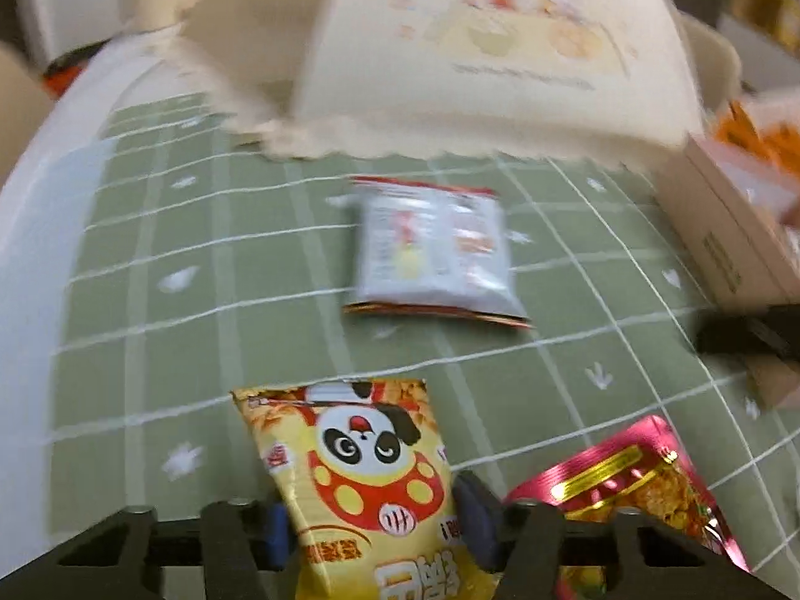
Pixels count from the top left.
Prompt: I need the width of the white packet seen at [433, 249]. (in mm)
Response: 80

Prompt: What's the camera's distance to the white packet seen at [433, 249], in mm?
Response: 225

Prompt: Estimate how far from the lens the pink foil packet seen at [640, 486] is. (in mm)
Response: 168

